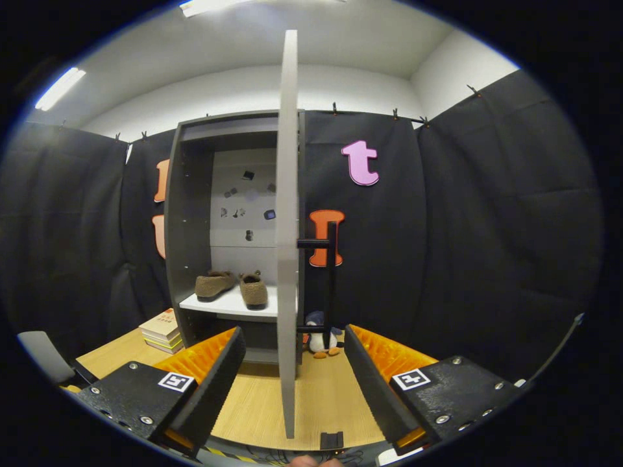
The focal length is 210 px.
### what is distance of the surface at (398,97) to the camera
Use centimetres. No need to be exact.
Roughly 119 cm

### What's the camera depth reading for the surface at (132,273)? Use centimetres. No need to be exact.
Roughly 89 cm

### How far away does the surface at (375,298) sit from the point where this was shot? Use centimetres. No need to be exact.
Roughly 98 cm

### Estimate how far the surface at (145,255) lies from the surface at (366,185) in the physical scene. Use centimetres. No need to be exact.
Roughly 128 cm

